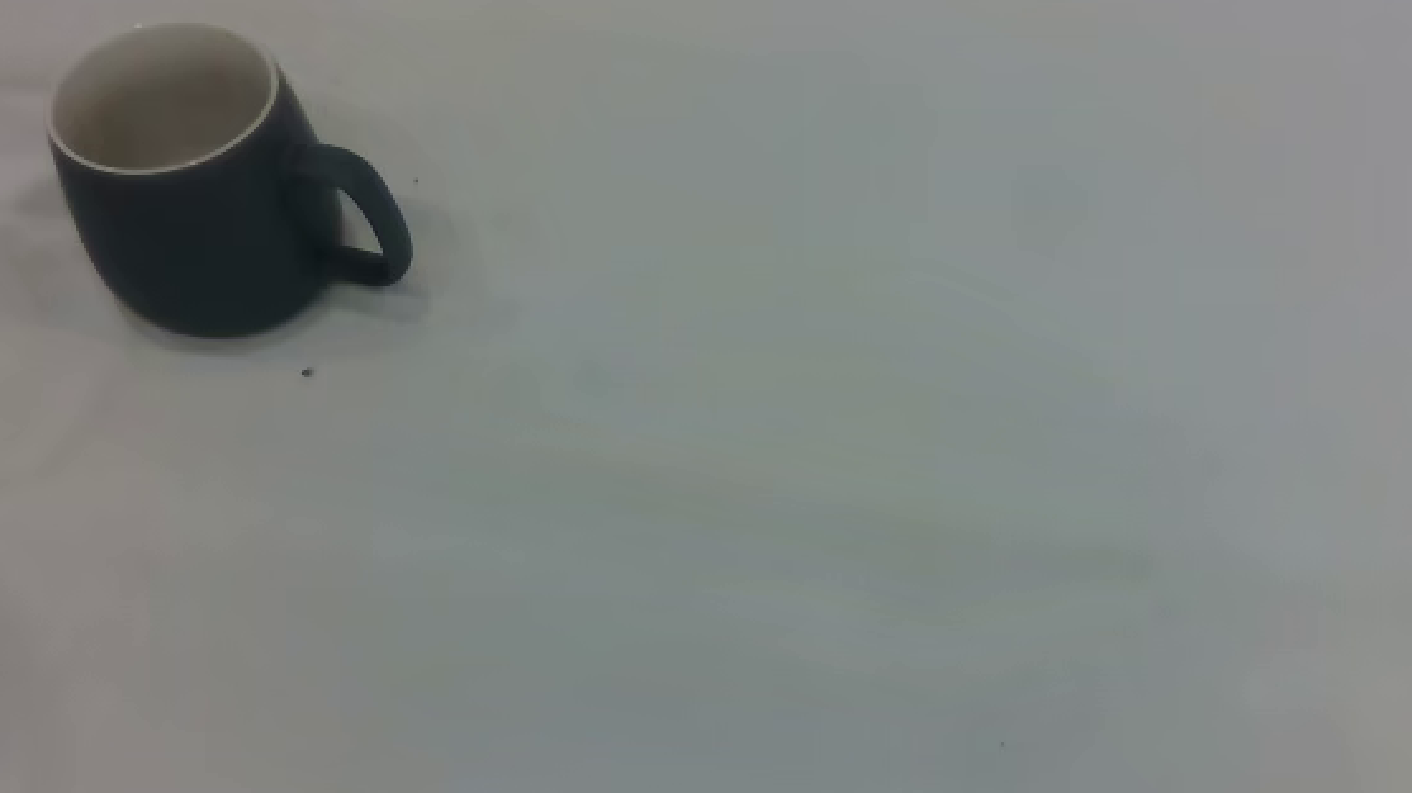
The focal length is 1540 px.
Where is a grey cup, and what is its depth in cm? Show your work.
Position in the image: (193, 173)
Edges: (78, 226), (315, 137)
Size in pixels = √((315 - 78)² + (226 - 137)²) = 253 px
Real size ≈ 8.7 cm
Depth = focal length × real size / size in pixels = 1540 × 8.7 / 253 = 53.0 cm
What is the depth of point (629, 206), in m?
0.62
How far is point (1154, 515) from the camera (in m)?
0.54
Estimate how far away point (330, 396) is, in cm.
56.9
